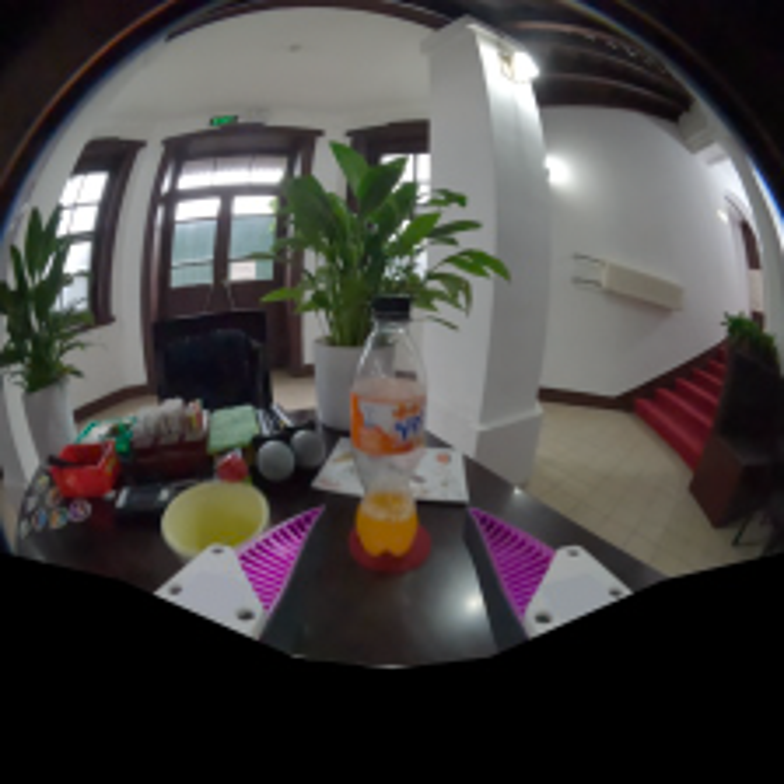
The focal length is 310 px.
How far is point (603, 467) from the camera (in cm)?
167.1
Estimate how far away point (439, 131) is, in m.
1.075
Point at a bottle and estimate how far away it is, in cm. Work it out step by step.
Pixel: (386, 393)
Edges: (351, 425), (421, 425)
Size in pixels = 421 - 351 = 70 px
True size ≈ 5.0 cm
Depth = focal length · true size / size in pixels = 310 · 5.0 / 70 = 22.1 cm
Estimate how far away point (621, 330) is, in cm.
248.6
